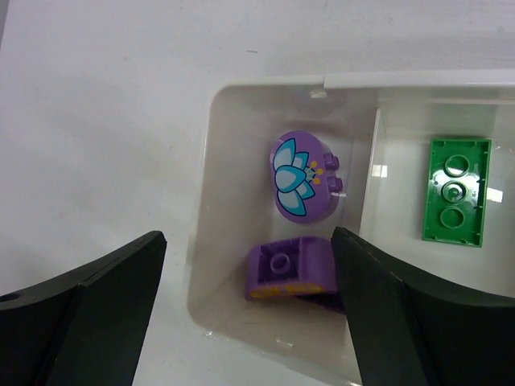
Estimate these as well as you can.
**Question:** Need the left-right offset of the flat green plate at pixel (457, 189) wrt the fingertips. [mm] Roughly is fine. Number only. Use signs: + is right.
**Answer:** 125

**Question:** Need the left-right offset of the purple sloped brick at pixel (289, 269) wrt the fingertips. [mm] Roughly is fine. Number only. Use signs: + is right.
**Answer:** 25

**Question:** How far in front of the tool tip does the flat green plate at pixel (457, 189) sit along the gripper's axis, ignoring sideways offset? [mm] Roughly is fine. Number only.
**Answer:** 43

